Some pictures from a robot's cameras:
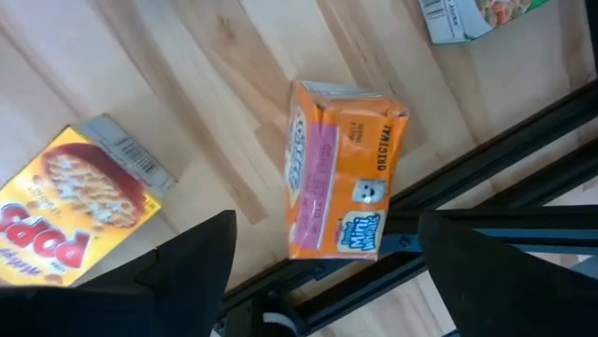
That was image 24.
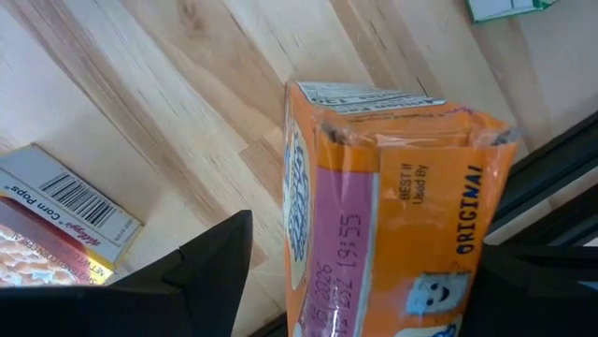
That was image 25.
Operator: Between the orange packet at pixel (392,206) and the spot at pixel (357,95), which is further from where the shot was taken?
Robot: The farther one is the spot at pixel (357,95).
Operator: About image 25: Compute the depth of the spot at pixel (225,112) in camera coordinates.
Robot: 16.8 centimeters, roughly.
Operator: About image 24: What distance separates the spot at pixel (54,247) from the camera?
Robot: Roughly 20.0 centimeters.
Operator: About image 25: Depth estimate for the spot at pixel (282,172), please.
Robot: About 18.4 centimeters.
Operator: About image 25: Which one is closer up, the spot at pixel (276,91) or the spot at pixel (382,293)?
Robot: Pretty sure it's the spot at pixel (382,293).
